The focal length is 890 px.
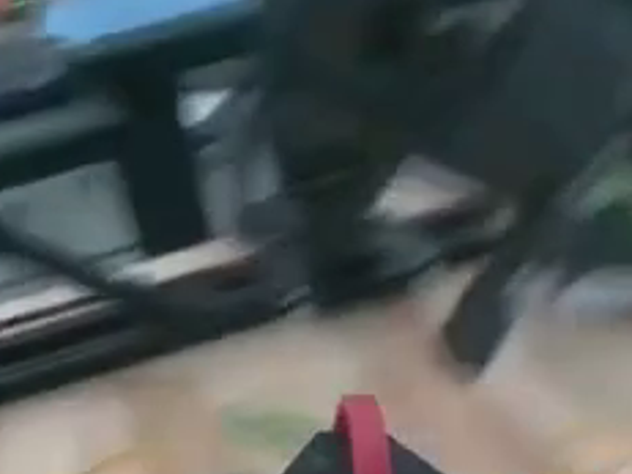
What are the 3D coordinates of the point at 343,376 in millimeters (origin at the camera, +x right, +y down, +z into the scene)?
(18, 95, 597)

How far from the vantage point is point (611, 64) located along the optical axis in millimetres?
315

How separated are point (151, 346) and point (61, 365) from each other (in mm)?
68

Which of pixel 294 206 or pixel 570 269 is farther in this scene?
pixel 294 206

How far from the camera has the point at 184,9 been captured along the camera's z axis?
1.099 meters

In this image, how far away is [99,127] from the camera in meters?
1.114

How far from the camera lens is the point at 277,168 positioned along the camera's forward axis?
65.3 cm

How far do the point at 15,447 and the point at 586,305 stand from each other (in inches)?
15.74

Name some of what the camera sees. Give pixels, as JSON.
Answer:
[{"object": "red rubber band", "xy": [370, 467]}]

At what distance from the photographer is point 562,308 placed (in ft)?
2.053

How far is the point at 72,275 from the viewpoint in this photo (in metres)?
0.648

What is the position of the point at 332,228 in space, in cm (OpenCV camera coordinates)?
(1.2, -0.5, 67.7)

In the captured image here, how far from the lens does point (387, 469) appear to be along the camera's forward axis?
9.1cm

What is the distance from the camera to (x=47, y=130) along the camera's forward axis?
1.105 meters

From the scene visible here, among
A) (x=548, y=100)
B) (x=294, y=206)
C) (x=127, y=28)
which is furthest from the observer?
(x=127, y=28)

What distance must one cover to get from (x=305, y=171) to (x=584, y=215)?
0.354m

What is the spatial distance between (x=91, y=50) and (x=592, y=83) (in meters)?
0.867
